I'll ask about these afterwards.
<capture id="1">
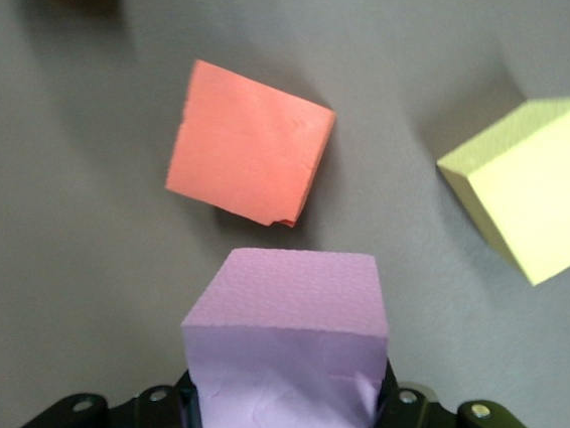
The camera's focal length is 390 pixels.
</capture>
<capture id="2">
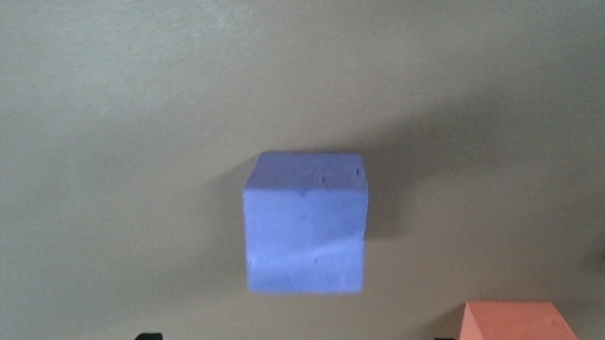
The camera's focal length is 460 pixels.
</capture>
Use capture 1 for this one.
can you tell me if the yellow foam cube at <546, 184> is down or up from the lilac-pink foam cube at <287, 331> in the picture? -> up
